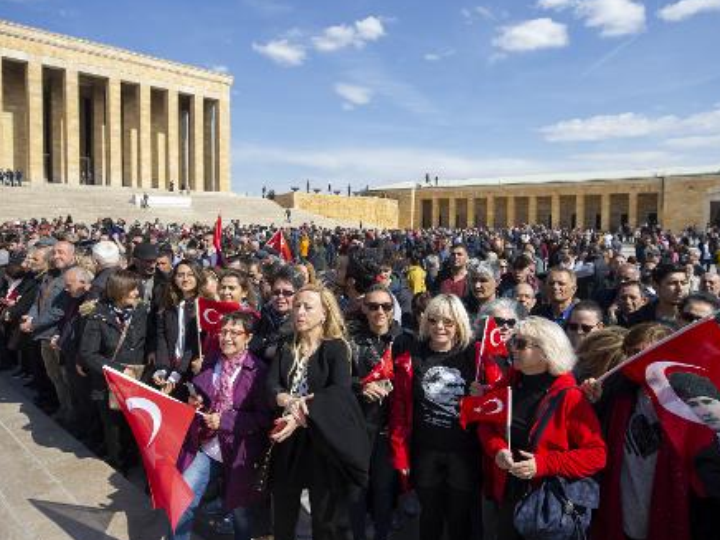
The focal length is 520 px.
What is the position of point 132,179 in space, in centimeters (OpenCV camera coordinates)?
(-1842, -738, 4155)

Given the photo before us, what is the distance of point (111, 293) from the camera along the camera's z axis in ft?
14.3

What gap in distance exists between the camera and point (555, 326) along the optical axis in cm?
257

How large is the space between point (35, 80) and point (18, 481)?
37777mm

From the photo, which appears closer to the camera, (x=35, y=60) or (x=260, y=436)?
(x=260, y=436)

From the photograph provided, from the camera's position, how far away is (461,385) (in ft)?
9.61

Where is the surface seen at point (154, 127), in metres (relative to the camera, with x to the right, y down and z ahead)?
(-17.51, -12.10, 43.49)

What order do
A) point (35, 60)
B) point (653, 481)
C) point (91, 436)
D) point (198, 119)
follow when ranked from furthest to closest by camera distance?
point (198, 119)
point (35, 60)
point (91, 436)
point (653, 481)

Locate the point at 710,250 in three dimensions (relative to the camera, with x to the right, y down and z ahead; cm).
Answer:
(1558, -91, 2344)

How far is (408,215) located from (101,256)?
56.2 meters

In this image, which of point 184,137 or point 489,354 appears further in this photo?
point 184,137

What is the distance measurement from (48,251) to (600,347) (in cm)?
623

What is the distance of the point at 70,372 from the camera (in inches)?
192

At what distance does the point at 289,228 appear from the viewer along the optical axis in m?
31.2

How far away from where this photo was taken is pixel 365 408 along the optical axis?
3.27 meters

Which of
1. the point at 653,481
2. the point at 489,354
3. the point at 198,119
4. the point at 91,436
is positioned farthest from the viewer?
the point at 198,119

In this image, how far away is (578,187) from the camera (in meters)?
48.5

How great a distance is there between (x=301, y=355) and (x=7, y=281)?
19.0ft

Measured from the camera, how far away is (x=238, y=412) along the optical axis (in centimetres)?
315

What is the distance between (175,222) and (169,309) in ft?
93.5

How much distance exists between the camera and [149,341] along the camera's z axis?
4.56 metres

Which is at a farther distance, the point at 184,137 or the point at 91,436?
the point at 184,137

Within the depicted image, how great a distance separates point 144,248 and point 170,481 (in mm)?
3318
